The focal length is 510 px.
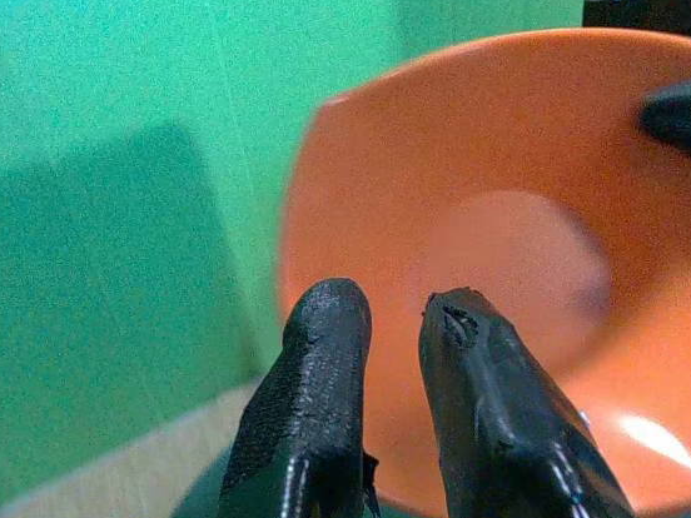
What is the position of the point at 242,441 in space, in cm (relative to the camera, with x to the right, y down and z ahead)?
(-1.3, 2.4, 6.7)

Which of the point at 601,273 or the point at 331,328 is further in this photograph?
the point at 601,273

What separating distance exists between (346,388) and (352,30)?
1.138 ft

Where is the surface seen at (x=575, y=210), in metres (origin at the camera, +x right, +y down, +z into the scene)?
(0.110, -0.023, 0.245)

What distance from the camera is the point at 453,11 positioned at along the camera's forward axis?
40.6 centimetres

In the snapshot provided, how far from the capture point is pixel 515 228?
9.76 inches

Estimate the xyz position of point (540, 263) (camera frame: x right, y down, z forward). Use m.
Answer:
(0.094, 0.002, 0.248)

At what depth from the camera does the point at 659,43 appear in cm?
19.7

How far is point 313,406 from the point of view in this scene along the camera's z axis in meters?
0.062

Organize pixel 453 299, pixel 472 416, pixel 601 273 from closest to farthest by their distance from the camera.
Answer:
pixel 472 416 → pixel 453 299 → pixel 601 273

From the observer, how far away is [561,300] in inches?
9.67

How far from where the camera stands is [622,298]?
0.782ft

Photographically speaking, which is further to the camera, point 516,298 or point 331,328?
point 516,298

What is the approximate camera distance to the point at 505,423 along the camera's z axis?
6.0 centimetres

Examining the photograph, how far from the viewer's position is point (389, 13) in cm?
37.6

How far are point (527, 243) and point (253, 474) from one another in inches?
8.47

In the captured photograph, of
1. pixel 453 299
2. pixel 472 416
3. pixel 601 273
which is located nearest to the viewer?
pixel 472 416

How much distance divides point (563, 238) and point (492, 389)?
20.4cm

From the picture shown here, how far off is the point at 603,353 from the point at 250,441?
21.3 cm

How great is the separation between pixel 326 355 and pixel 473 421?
21mm

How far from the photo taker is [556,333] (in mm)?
242

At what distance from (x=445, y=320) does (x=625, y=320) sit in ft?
0.626
